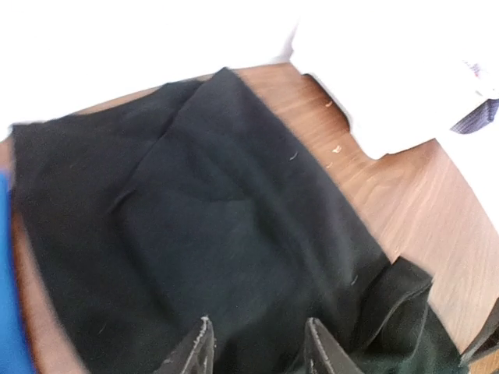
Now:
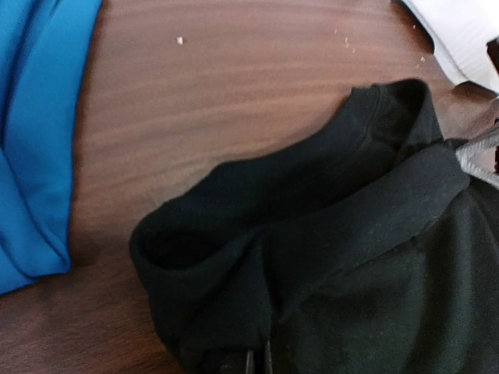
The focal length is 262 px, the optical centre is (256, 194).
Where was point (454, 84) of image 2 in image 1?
[376, 160]
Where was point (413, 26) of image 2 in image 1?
[327, 105]
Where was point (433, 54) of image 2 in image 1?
[350, 133]
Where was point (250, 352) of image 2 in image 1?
on the gripper
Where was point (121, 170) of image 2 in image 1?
out of view
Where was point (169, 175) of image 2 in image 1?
out of view
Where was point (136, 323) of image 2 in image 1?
out of view
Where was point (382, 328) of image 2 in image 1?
out of view
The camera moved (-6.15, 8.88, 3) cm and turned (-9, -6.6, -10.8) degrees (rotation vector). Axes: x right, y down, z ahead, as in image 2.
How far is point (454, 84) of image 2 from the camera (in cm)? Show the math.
Match in image 1: (376, 160)
Lens distortion: too large to triangulate
Estimated depth ≈ 26.4 cm
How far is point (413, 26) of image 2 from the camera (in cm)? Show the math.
Match in image 1: (327, 105)
Lens distortion: too large to triangulate
Estimated depth ≈ 27.7 cm
